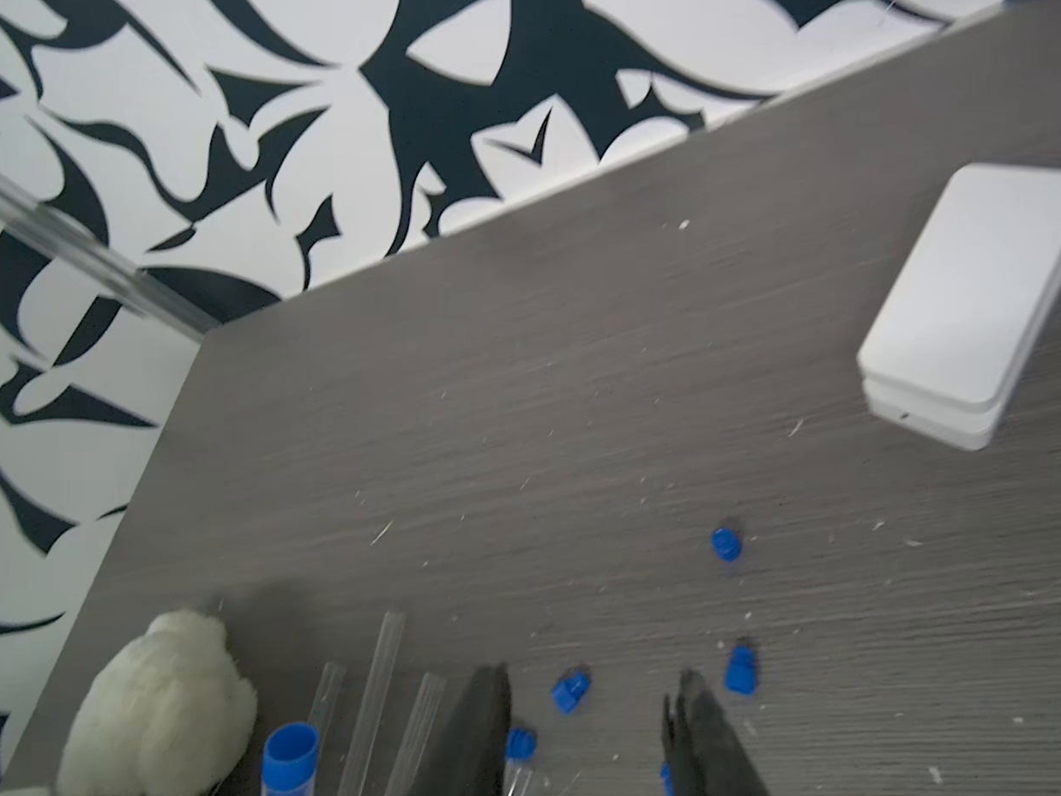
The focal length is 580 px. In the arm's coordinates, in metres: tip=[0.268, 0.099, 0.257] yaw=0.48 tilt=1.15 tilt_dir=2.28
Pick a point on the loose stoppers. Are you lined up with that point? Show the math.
Loose stoppers: pixel (739, 668)
Spot straight below the gripper: (850, 780)
Gap right in the picture ≈ -0.044 m
Gap up in the picture ≈ 0.047 m
Picture right, in the arm's axes = (cos(yaw), sin(yaw)) = (cos(0.48), sin(0.48)) = (0.887, 0.462)
Picture up, in the arm's axes = (-sin(yaw), cos(yaw)) = (-0.462, 0.887)
Move = gap right × picture right + gap up × picture up = -0.044 × (0.887, 0.462) + 0.047 × (-0.462, 0.887) = (-0.061, 0.021) m
Goal = tip + move = (0.268, 0.099) + (-0.061, 0.021) = (0.207, 0.120) m
Length of the move = √((-0.061)² + 0.021²) = 0.065 m
Lined up (within 0.02 m)? 0.065 ≥ 0.02, so no
